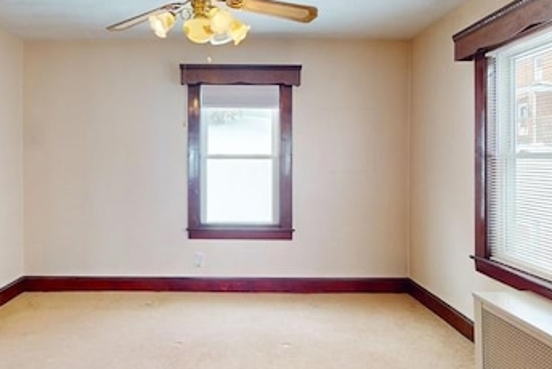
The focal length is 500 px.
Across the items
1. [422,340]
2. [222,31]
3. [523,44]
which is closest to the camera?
[222,31]

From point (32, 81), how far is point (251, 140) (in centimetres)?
230

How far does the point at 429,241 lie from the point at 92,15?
3543 millimetres

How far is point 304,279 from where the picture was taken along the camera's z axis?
512 cm

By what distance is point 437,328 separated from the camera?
419 centimetres

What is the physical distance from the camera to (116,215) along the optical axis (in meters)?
4.94

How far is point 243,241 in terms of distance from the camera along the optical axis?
16.6 feet

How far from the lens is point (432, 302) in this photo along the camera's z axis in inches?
180

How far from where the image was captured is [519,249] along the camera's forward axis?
136 inches

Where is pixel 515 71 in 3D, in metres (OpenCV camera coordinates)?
(1.57, -0.76, 3.45)

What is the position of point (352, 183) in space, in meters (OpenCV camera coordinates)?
(0.75, -0.02, 5.15)

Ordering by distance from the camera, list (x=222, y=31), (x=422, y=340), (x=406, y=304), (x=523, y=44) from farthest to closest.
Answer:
(x=406, y=304) → (x=422, y=340) → (x=523, y=44) → (x=222, y=31)

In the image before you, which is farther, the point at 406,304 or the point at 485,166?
the point at 406,304

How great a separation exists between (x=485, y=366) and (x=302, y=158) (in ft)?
8.54

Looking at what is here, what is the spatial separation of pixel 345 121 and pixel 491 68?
1.70m

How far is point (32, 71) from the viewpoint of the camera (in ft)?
15.7

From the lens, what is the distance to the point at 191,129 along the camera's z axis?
4949 mm

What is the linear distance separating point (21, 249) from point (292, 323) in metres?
2.79

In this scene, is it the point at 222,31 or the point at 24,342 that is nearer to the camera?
the point at 222,31

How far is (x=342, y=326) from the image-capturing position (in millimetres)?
4177

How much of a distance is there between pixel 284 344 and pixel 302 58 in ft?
9.06

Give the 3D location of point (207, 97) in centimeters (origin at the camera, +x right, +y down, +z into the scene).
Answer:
(-70, -89, 498)
